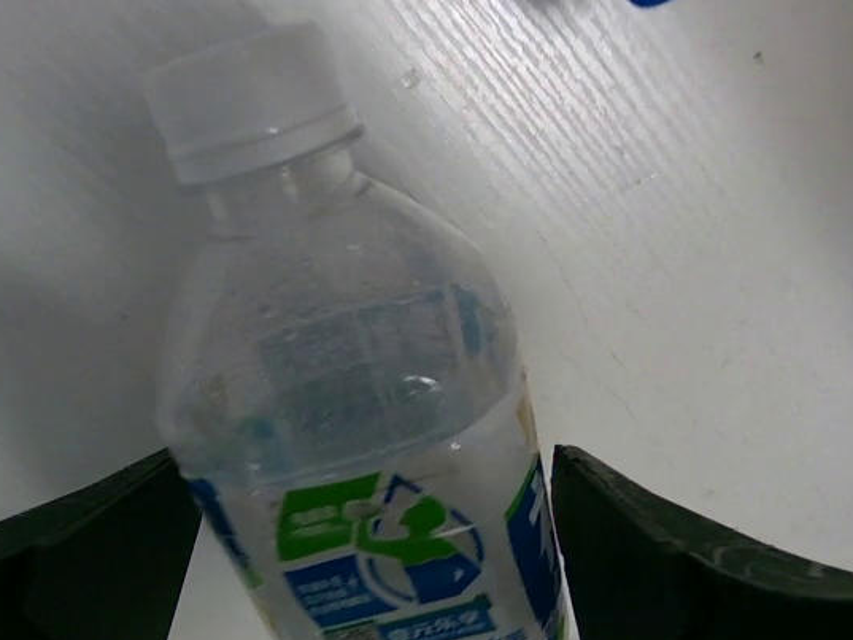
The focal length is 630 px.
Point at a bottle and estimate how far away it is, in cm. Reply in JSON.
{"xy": [348, 424], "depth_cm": 9.6}
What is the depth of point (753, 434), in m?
0.185
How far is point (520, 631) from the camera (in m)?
0.120
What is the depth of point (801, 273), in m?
0.159
